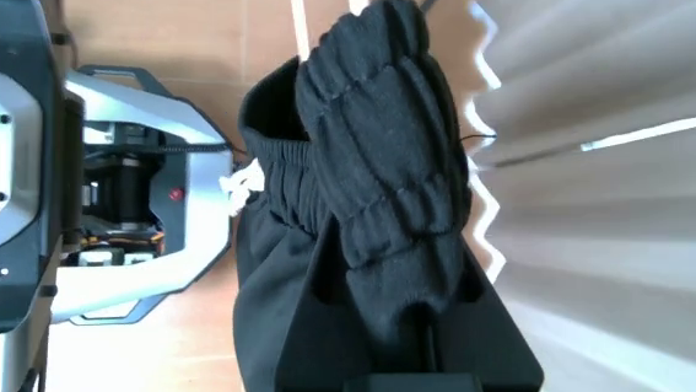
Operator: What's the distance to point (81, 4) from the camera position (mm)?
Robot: 1079 millimetres
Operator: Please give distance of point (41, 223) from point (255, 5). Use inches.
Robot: 39.9 inches
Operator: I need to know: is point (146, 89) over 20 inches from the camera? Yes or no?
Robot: Yes
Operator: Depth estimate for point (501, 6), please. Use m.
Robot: 1.143 metres
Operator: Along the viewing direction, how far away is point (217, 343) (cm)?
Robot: 116.0 centimetres
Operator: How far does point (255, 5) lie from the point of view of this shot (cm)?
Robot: 117.3 centimetres
